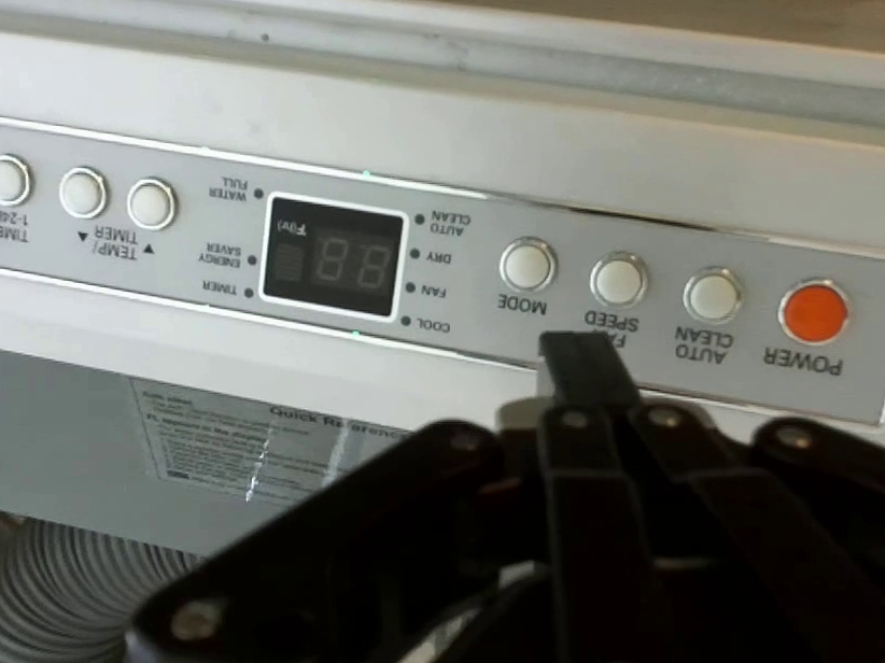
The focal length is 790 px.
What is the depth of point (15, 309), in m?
0.254
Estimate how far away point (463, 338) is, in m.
0.231
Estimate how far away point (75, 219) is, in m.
0.245
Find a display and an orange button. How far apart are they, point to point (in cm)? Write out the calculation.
Display: at (329, 269), depth ≈ 23.4 cm
Orange button: at (813, 307), depth ≈ 21.4 cm
Offset across the image ≈ 13.4 cm
Depth offset = 23.4 − 21.4 = 2.0 cm
Distance = √(offset across the image² + depth offset²) = √(13.4² + 2.0²) = 13.5 cm
